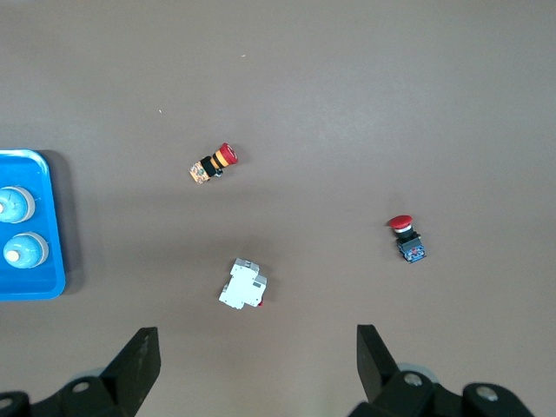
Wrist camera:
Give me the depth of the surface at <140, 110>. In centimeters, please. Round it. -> approximately 57 centimeters
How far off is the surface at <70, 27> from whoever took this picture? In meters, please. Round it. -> approximately 0.54 meters
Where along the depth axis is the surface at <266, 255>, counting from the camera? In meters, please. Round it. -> approximately 0.61 meters
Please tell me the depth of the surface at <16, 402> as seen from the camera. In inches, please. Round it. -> approximately 4 inches
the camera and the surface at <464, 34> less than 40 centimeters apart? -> no
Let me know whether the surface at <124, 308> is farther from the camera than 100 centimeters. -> no
